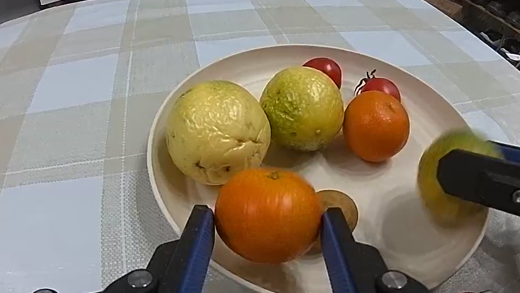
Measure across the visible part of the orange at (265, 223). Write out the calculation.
Real size ≈ 3.7 cm
Edges: (257, 263), (277, 169)
Size in the image = √((277 - 257)² + (263 - 169)²) = 96 px
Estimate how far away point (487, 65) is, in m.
0.35
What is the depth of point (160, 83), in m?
0.30
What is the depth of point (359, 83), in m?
0.29
